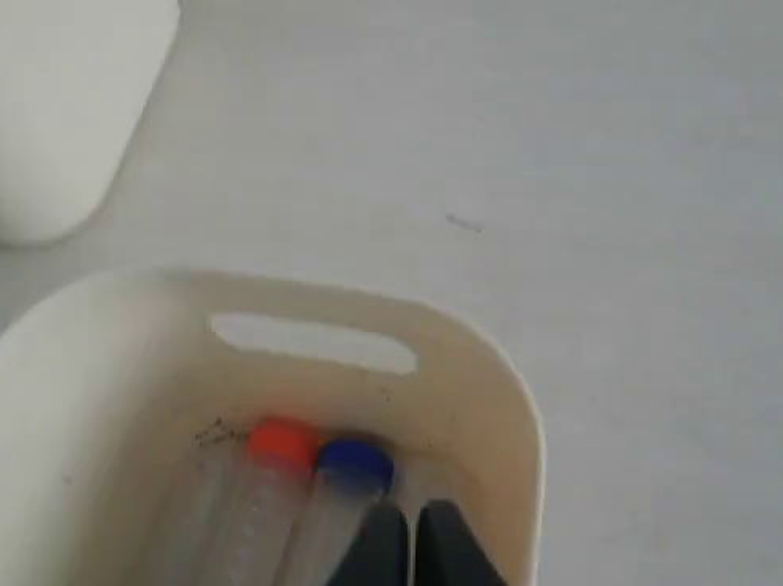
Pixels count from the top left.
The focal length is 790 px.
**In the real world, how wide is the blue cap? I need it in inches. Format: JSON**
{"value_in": 1.4}

